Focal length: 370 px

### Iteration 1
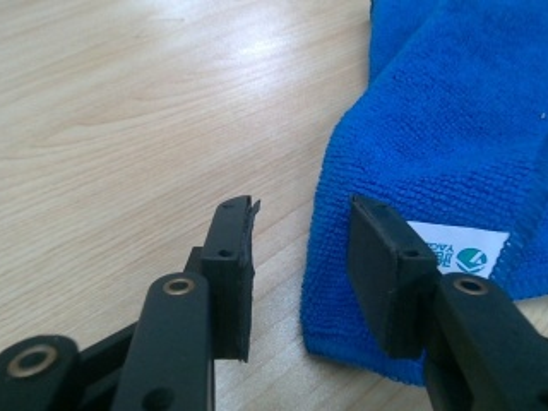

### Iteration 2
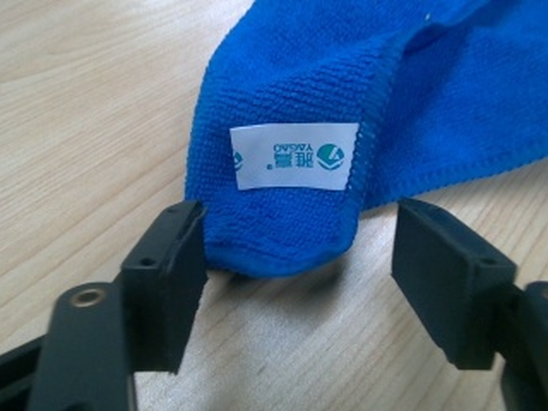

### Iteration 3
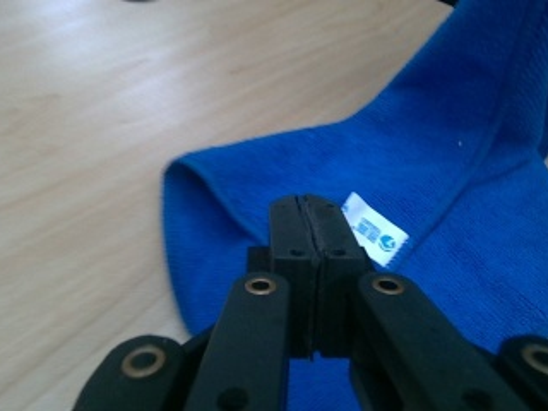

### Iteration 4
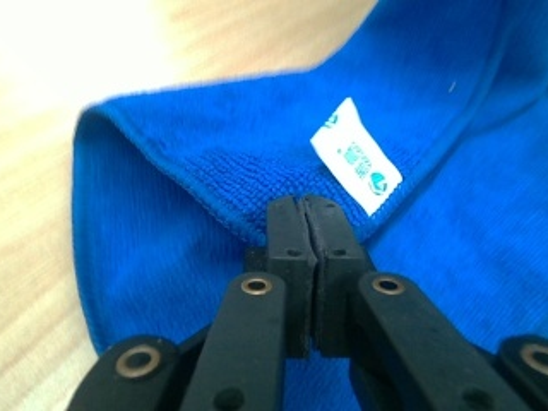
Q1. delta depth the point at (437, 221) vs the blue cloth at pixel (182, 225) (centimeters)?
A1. 3 cm

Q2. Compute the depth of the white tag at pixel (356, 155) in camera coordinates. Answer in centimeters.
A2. 14 cm

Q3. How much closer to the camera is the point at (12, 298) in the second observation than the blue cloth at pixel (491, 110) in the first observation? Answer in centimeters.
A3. 3 cm

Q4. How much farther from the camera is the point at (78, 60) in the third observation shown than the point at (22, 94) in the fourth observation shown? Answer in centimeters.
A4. 9 cm

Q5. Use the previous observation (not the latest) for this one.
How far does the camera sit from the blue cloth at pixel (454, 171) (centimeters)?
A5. 23 cm

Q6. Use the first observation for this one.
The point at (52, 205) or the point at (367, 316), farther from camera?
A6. the point at (52, 205)

